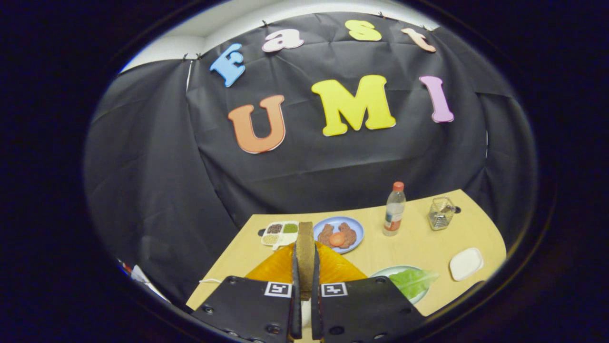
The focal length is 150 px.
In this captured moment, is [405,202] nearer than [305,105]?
Yes

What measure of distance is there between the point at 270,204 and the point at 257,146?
0.386 m

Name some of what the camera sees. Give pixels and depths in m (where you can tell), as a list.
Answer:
- blue plate (354, 227): 0.549 m
- pale round plate (387, 273): 0.303 m
- leafy greens (414, 281)
- wooden table (419, 242): 0.377 m
- small metal grater (440, 218)
- red-capped bottle (394, 209): 0.420 m

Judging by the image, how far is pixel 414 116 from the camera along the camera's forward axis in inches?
22.61

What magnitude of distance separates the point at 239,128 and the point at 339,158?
55.8 cm

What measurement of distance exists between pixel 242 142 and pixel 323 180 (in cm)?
48.8

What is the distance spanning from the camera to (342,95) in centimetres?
61.8

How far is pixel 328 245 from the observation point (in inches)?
19.14

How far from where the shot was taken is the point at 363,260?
15.46 inches

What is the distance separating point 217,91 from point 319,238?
1023 mm

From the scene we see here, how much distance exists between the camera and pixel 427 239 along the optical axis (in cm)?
37.3

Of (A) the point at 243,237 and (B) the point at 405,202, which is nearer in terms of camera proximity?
(B) the point at 405,202

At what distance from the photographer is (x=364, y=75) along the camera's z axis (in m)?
0.547

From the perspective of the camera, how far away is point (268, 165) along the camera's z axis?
79.2cm

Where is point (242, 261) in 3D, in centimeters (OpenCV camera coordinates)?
(-25.4, 38.5, 45.4)

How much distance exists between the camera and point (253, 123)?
72.0cm

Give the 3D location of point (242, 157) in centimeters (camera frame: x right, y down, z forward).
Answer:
(-36.5, -10.6, 78.1)

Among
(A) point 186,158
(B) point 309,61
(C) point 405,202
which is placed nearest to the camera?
(C) point 405,202
